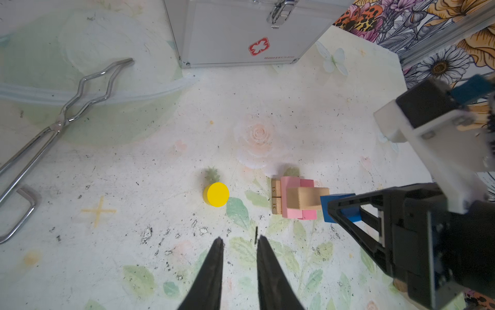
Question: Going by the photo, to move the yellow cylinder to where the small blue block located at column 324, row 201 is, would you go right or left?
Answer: right

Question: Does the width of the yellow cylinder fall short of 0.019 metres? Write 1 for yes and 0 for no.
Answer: 0

